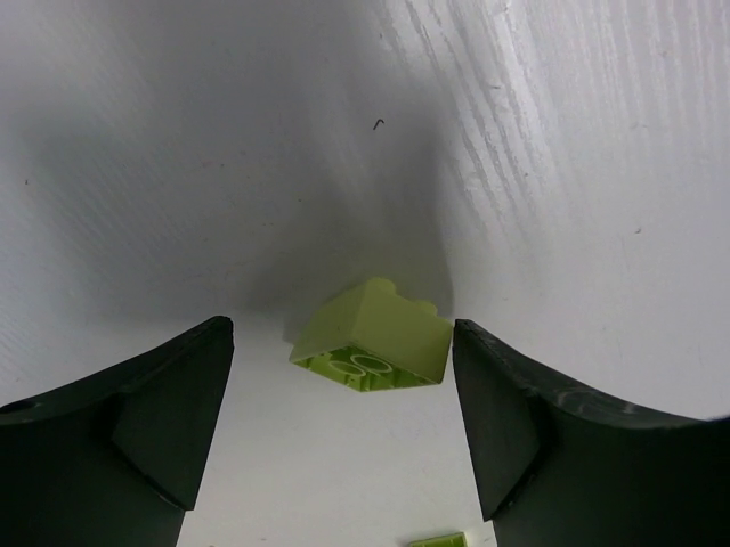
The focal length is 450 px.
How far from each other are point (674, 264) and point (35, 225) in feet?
0.674

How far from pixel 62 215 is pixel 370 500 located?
0.610ft

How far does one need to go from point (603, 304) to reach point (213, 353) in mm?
133

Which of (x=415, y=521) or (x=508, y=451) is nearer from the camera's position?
(x=508, y=451)

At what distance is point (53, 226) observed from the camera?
0.442ft

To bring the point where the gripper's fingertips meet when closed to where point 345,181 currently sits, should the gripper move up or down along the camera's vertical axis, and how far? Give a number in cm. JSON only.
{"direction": "up", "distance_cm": 4.5}

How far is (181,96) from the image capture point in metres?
0.115

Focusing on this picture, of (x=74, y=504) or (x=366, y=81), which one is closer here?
(x=74, y=504)

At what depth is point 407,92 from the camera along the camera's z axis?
0.116 m

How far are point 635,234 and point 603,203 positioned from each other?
0.018 meters

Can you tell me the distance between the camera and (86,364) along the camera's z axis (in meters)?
0.166

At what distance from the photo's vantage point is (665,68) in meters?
0.115

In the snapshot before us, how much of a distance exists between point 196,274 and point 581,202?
0.403ft

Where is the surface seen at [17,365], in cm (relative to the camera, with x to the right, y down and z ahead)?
(-12.7, 3.3, 16.6)

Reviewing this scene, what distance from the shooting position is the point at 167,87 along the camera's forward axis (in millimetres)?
114

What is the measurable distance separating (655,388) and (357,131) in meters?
0.163

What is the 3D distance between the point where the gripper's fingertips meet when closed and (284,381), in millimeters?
41

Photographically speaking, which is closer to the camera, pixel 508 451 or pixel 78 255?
pixel 508 451

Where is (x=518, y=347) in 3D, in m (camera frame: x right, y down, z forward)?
(0.061, 0.026, 0.168)

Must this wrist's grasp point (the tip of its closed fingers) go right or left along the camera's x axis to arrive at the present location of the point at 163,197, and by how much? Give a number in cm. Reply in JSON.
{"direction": "left", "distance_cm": 5.1}

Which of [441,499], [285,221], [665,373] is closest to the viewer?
[285,221]

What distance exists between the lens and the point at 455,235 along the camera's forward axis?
0.461 ft

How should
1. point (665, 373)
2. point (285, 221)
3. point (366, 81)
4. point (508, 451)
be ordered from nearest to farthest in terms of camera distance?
point (508, 451), point (366, 81), point (285, 221), point (665, 373)

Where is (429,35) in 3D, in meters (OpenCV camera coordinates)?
(0.018, -0.059, 0.109)

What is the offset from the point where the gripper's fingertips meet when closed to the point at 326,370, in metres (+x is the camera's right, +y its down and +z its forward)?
(-0.005, 0.016, 0.010)

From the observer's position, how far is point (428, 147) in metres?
0.125

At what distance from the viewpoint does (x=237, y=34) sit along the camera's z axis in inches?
4.23
